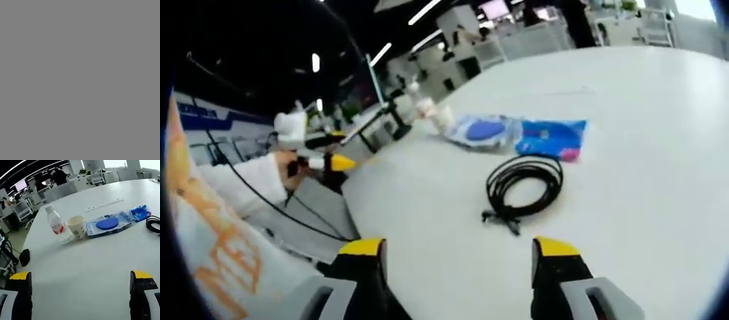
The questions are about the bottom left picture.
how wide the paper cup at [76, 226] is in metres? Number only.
0.063
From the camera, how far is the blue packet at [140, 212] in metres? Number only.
0.380
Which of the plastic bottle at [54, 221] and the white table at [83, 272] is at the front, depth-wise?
white table
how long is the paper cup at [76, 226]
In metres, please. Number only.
0.093
